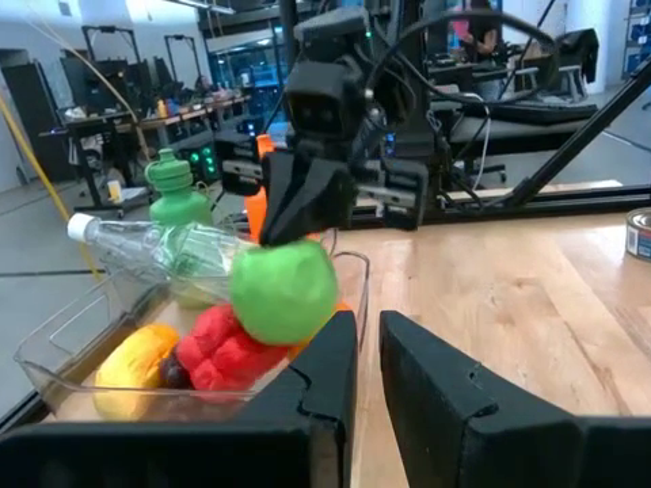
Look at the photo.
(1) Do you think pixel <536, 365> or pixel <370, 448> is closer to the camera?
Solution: Pixel <370, 448>.
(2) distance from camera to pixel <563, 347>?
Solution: 40.9 cm.
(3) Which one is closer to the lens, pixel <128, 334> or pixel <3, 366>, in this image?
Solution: Pixel <128, 334>.
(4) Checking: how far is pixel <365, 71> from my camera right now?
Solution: 37.3 cm.
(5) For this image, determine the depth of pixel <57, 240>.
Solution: 401.5 cm.
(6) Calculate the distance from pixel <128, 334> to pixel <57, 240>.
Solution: 419.7 cm.
